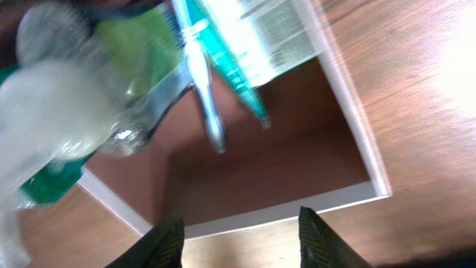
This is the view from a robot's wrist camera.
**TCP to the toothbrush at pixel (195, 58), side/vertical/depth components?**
Left by 3.0 centimeters, then up by 4.7 centimeters, then forward by 11.3 centimeters.

